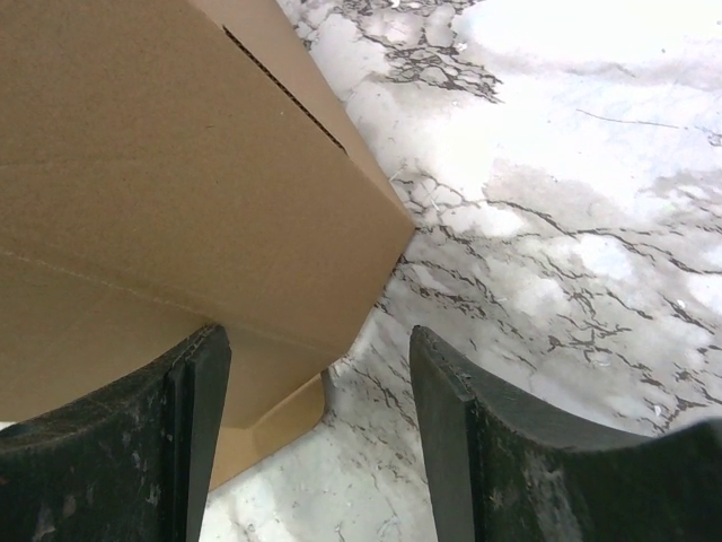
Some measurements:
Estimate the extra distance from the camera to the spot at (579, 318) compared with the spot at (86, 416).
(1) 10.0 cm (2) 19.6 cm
1
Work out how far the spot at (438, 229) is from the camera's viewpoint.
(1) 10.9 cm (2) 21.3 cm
2
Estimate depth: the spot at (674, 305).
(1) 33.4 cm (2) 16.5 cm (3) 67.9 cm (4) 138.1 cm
2
